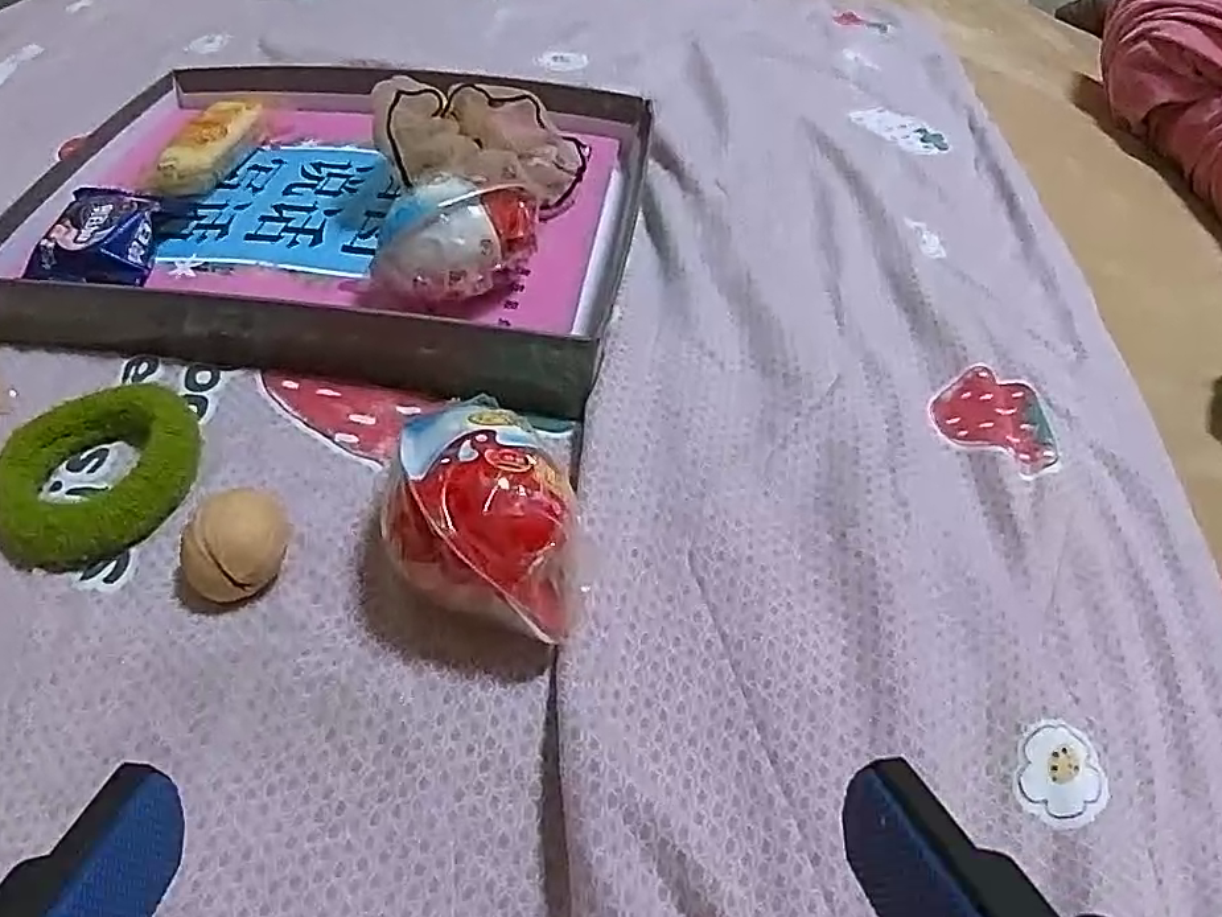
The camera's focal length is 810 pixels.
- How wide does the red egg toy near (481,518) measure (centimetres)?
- 4.9 cm
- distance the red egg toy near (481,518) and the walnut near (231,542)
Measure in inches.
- 2.9 in
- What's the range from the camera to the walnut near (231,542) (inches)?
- 8.4 in
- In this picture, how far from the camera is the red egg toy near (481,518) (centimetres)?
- 19.3 cm
